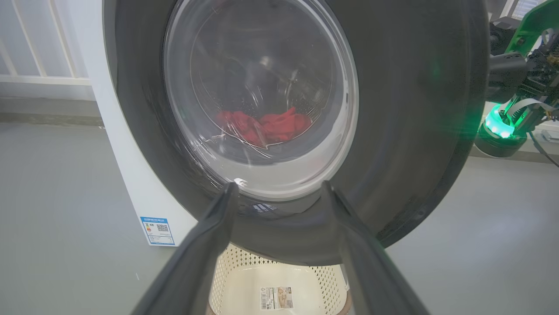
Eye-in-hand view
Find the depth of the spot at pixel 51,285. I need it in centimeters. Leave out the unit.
43.2
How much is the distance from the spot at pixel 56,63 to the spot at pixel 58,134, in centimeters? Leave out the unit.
36.4
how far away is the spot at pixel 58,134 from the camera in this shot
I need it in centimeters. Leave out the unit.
86.2
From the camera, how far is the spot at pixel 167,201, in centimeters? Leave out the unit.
47.6
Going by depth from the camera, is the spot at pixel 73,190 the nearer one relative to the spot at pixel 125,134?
No.
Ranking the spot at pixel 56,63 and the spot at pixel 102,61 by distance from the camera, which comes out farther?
spot at pixel 56,63
